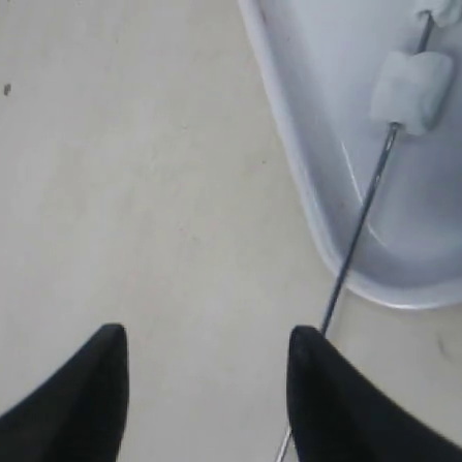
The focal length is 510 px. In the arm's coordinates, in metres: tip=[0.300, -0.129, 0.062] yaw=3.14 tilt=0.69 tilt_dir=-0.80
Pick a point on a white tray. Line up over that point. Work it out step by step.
White tray: pixel (450, 238)
Where the gripper would land: (312, 332)
Gap right in the picture ≈ 0.046 m
Gap up in the picture ≈ 0.032 m
Picture right, in the arm's axes = (cos(yaw), sin(yaw)) = (cos(3.14), sin(3.14)) = (-1.000, 0.002)
Picture up, in the arm's axes = (-sin(yaw), cos(yaw)) = (-0.002, -1.000)
Move = gap right × picture right + gap up × picture up = 0.046 × (-1.000, 0.002) + 0.032 × (-0.002, -1.000) = (-0.046, -0.032) m
Target = tip + move = (0.300, -0.129) + (-0.046, -0.032) = (0.254, -0.161) m
Distance to move = √((-0.046)² + (-0.032)²) = 0.056 m
Lined up to begin with (within 0.02 m)? 0.056 ≥ 0.02, so no
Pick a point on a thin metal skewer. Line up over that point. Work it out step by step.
Thin metal skewer: pixel (393, 129)
Where the gripper would land: (312, 332)
Gap right in the picture ≈ 0.030 m
Gap up in the picture ≈ 0.071 m
Picture right, in the arm's axes = (cos(yaw), sin(yaw)) = (cos(3.14), sin(3.14)) = (-1.000, 0.002)
Picture up, in the arm's axes = (-sin(yaw), cos(yaw)) = (-0.002, -1.000)
Move = gap right × picture right + gap up × picture up = 0.030 × (-1.000, 0.002) + 0.071 × (-0.002, -1.000) = (-0.030, -0.071) m
Target = tip + move = (0.300, -0.129) + (-0.030, -0.071) = (0.270, -0.200) m
Distance to move = √((-0.030)² + (-0.071)²) = 0.077 m
Lined up to begin with (within 0.02 m)? 0.077 ≥ 0.02, so no
